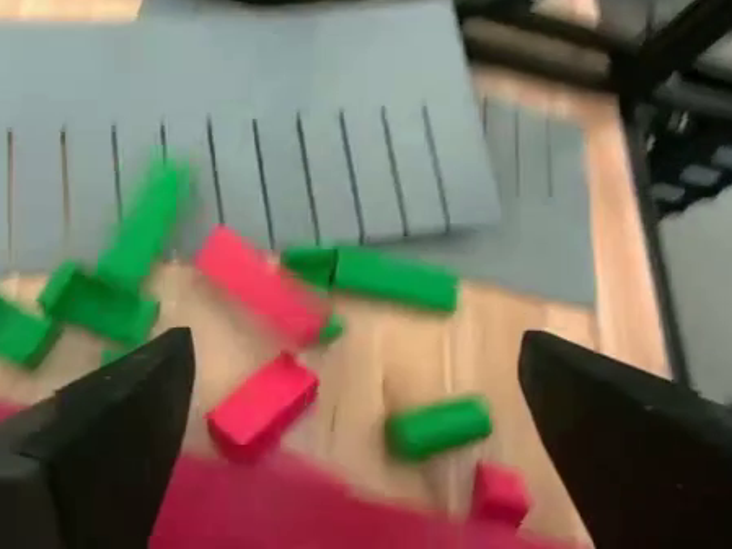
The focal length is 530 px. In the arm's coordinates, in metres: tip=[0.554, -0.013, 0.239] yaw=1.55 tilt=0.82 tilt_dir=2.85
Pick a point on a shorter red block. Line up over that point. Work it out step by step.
Shorter red block: at (253, 416)
Going straight down, the gripper lands at: (232, 445)
Error right in the picture ≈ 0.011 m
Error up in the picture ≈ 0.016 m
Picture right, in the arm's axes = (cos(yaw), sin(yaw)) = (cos(1.55), sin(1.55)) = (0.021, 1.000)
Picture up, in the arm's axes = (-sin(yaw), cos(yaw)) = (-1.000, 0.021)
Move = error right × picture right + error up × picture up = 0.011 × (0.021, 1.000) + 0.016 × (-1.000, 0.021) = (-0.016, 0.011) m
Goal = tip + move = (0.554, -0.013) + (-0.016, 0.011) = (0.538, -0.002) m
Length of the move = √((-0.016)² + 0.011²) = 0.019 m
Already lined up (within 0.02 m)? 0.019 < 0.02, so yes
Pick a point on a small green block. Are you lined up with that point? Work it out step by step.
Small green block: at (377, 274)
Going straight down, the gripper lands at: (232, 445)
Error right in the picture ≈ 0.094 m
Error up in the picture ≈ 0.114 m
Picture right, in the arm's axes = (cos(yaw), sin(yaw)) = (cos(1.55), sin(1.55)) = (0.021, 1.000)
Picture up, in the arm's axes = (-sin(yaw), cos(yaw)) = (-1.000, 0.021)
Move = error right × picture right + error up × picture up = 0.094 × (0.021, 1.000) + 0.114 × (-1.000, 0.021) = (-0.112, 0.096) m
Goal = tip + move = (0.554, -0.013) + (-0.112, 0.096) = (0.442, 0.083) m
Length of the move = √((-0.112)² + 0.096²) = 0.148 m
Lined up (within 0.02 m)? 0.148 ≥ 0.02, so no
